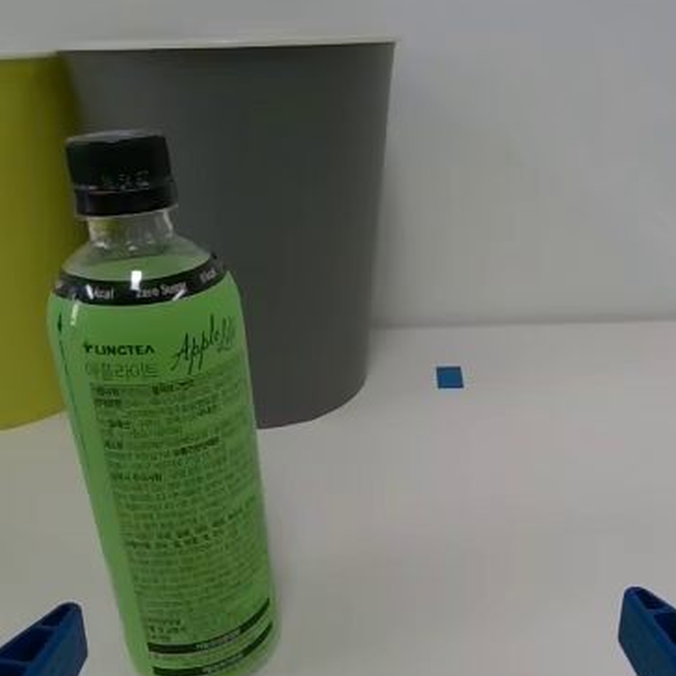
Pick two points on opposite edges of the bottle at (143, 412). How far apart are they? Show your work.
Physical span: about 5.9 cm
Edges: (71, 423), (251, 397)
Apparent span = sqrt((251 - 71)^2 + (423 - 397)^2) = 182 px
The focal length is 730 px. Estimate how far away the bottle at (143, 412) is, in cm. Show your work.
Distance = focal length * physical span / apparent span = 730 * 5.9 / 182 = 23.7 cm
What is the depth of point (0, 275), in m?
0.448
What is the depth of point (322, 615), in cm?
32.3
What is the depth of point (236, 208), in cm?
40.2
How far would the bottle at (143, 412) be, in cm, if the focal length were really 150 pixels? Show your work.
Distance = focal length * physical span / apparent span = 150 * 5.9 / 182 = 4.9 cm
